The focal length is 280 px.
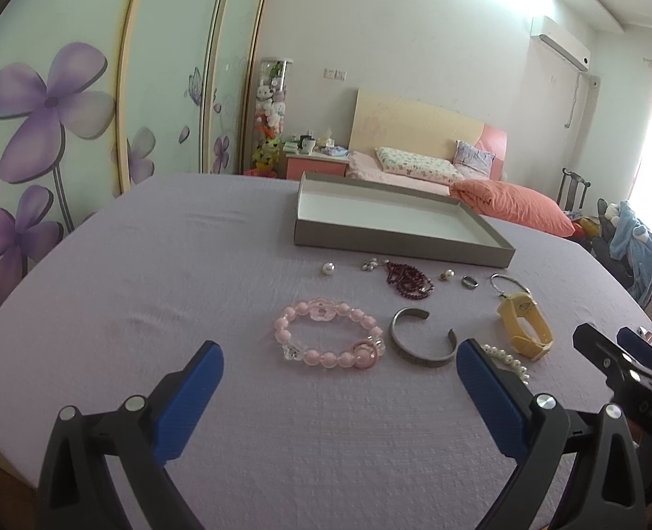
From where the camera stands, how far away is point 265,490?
12.0 cm

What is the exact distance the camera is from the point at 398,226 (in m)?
0.431

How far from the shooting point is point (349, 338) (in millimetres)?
230

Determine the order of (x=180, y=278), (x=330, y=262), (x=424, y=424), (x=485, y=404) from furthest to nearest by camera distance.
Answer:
(x=330, y=262)
(x=180, y=278)
(x=424, y=424)
(x=485, y=404)

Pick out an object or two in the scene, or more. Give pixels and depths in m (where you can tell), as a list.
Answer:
- pink bead bracelet (328, 336)
- yellow watch (526, 326)
- grey tray (402, 246): 0.346 m
- white pearl bracelet (508, 361)
- dark red bead strand (409, 280)
- grey metal cuff (423, 345): 0.232 m

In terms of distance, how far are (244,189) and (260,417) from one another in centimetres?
40.7

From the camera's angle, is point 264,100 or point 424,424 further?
point 264,100

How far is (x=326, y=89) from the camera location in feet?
6.469

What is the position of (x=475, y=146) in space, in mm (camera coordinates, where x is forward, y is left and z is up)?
(2135, -1336, 1078)

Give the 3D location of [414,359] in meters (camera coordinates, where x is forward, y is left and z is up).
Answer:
(0.213, -0.072, -0.077)

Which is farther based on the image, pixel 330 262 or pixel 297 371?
pixel 330 262

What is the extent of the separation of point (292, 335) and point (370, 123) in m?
2.234

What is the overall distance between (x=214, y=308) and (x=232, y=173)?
2.084 metres

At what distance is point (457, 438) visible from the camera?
0.157 m

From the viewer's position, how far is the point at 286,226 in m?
0.379

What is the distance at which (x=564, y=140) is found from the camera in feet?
6.770

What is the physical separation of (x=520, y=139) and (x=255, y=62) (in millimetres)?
2563

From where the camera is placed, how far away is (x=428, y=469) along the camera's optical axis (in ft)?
0.454
